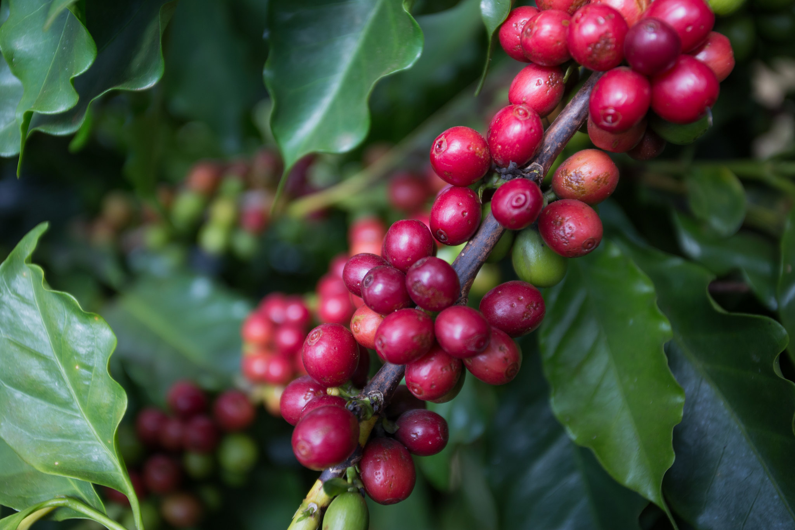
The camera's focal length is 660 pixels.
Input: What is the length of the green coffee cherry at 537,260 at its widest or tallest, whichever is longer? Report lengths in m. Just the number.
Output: 0.014
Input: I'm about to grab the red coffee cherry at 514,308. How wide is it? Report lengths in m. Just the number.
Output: 0.014
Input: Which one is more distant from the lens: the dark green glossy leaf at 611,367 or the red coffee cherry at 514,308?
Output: dark green glossy leaf
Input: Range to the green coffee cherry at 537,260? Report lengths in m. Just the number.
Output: 0.143
